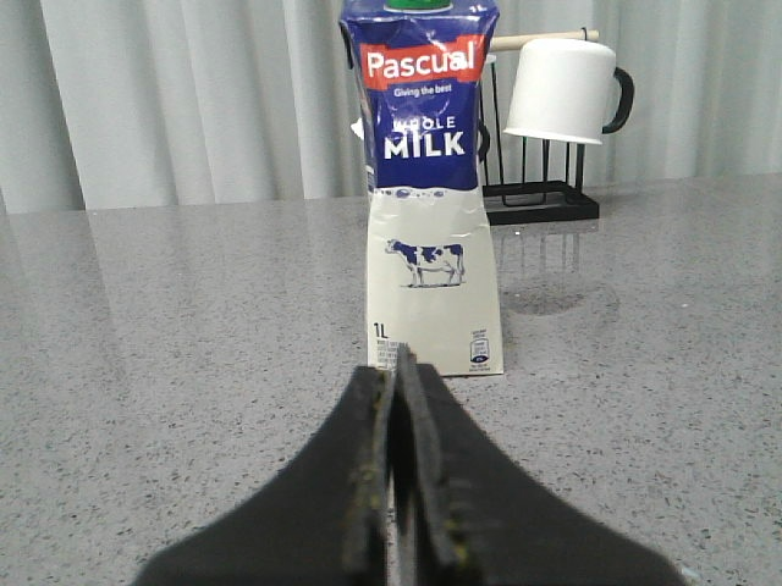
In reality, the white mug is 8.5 centimeters wide.
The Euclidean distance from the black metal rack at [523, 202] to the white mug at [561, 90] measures 16.3 centimeters.
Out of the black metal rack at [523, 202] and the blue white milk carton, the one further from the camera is the black metal rack.
